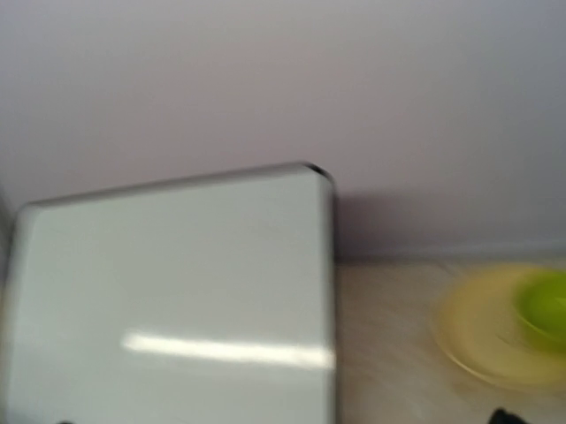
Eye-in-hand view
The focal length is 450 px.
Between pixel (x=257, y=363) and pixel (x=422, y=281), the one closer to the camera is pixel (x=257, y=363).
Looking at pixel (x=87, y=48) and pixel (x=331, y=268), what sits nearer the lens is pixel (x=331, y=268).
Out of pixel (x=103, y=369) and pixel (x=414, y=99), the one further from the camera is pixel (x=414, y=99).
distance from pixel (x=468, y=298) to pixel (x=414, y=99) is roughly 26.6 cm
From the viewpoint of this photo, pixel (x=468, y=298) is 52.9 cm away.
